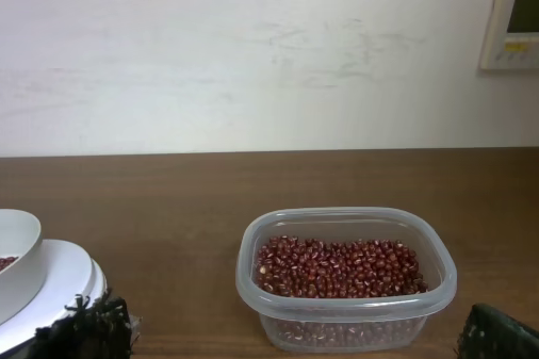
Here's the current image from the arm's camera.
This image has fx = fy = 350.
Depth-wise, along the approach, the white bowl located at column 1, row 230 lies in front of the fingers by 18.7 centimetres.
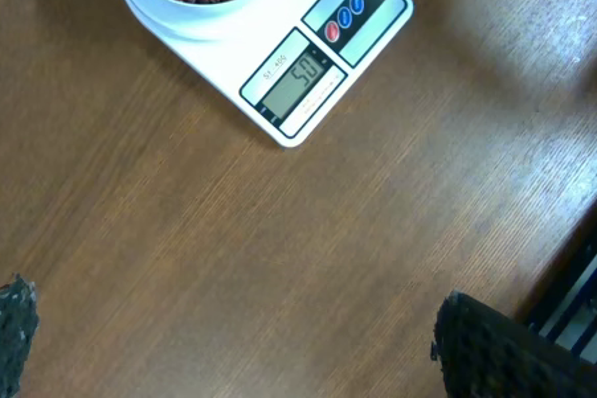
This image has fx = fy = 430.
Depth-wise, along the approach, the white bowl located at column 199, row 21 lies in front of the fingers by 25.1 centimetres.
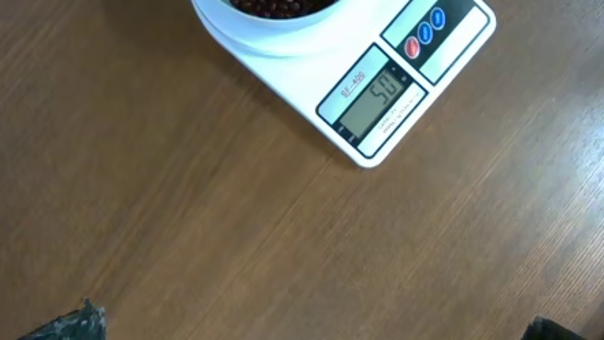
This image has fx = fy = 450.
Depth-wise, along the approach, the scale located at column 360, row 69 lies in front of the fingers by 25.9 centimetres.
